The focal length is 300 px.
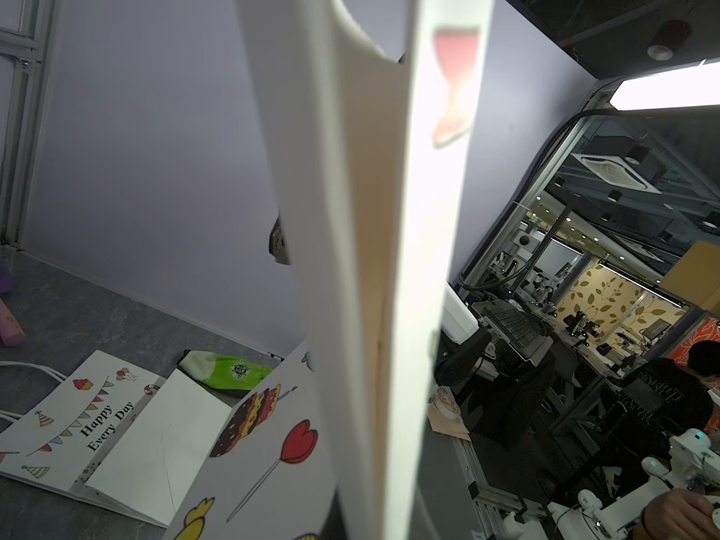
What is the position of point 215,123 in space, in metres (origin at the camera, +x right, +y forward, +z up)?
(-0.304, 0.645, 0.291)

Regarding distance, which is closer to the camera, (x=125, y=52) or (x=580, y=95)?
(x=125, y=52)

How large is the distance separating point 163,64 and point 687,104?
91.7 centimetres

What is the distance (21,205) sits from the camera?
0.680 metres

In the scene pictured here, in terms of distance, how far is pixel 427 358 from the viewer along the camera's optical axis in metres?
0.071

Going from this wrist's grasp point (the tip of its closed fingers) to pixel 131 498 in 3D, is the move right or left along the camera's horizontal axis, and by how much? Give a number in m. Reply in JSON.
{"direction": "left", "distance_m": 0.323}

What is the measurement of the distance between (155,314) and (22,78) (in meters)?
0.486

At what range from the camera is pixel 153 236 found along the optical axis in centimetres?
71.7

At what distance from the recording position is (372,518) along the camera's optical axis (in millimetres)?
62

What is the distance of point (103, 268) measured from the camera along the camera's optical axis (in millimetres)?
735

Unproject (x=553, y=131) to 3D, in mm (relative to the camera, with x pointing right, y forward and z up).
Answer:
(447, 683, 301)

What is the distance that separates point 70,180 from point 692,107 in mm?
1155

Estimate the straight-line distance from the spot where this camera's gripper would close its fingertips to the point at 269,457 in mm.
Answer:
52

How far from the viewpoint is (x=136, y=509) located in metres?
0.433

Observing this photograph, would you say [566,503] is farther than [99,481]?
Yes

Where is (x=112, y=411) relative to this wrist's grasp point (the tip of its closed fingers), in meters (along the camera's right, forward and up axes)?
(-0.420, 0.428, -0.174)

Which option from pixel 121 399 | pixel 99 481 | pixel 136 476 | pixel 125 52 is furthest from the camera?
pixel 125 52

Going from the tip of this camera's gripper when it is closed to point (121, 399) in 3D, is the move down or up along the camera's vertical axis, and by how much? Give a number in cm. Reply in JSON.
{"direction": "down", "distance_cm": 16.3}

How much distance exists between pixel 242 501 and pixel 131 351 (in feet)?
2.299

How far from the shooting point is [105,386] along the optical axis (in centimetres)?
54.8

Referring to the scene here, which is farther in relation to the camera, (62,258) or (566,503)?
(566,503)

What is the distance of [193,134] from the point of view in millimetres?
650

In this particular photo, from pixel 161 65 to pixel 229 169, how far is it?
21.3 centimetres

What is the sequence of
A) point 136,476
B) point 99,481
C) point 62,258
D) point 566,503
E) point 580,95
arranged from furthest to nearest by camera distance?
point 566,503, point 62,258, point 580,95, point 136,476, point 99,481

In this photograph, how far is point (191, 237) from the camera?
723mm

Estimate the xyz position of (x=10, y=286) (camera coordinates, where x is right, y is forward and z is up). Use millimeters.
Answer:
(-664, 594, -29)

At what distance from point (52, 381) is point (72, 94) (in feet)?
1.692
